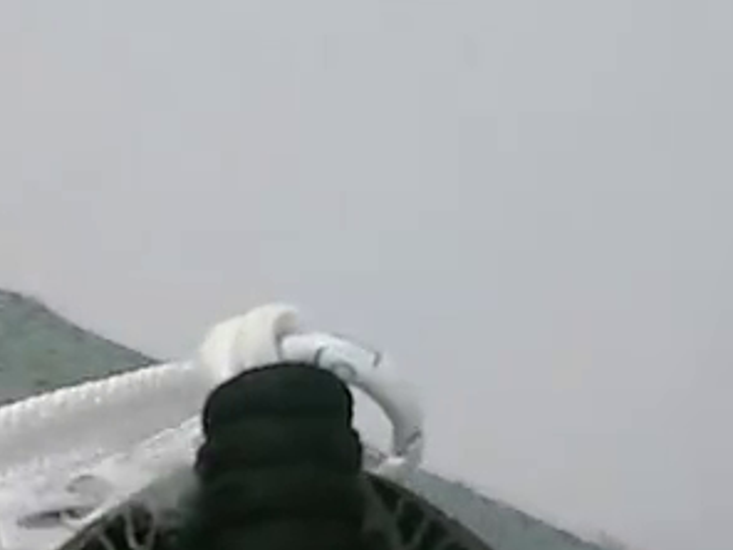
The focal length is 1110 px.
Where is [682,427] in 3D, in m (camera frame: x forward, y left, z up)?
(0.444, -0.125, -0.060)

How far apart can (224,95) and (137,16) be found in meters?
0.048

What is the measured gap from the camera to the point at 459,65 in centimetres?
42.3

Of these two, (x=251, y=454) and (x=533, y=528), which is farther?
(x=533, y=528)

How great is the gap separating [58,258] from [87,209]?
1.21 inches

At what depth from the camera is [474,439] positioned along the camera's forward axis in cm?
47.8

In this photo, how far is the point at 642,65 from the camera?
400mm

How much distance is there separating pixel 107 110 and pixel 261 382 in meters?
0.371

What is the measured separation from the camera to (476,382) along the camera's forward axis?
0.468m

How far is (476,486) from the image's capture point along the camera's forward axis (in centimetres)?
48.4

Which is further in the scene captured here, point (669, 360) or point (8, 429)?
point (669, 360)

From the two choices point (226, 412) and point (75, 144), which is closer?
point (226, 412)

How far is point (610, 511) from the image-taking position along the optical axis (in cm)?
46.7

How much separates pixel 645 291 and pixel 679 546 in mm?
112

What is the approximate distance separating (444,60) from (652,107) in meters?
0.079

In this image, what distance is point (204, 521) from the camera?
121 mm

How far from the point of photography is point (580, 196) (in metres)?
0.425

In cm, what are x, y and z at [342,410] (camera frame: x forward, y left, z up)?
(12.9, 0.3, -1.6)

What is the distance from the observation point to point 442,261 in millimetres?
454

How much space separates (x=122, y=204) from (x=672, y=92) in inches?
9.39

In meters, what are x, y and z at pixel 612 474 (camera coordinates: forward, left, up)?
(0.461, -0.101, -0.082)
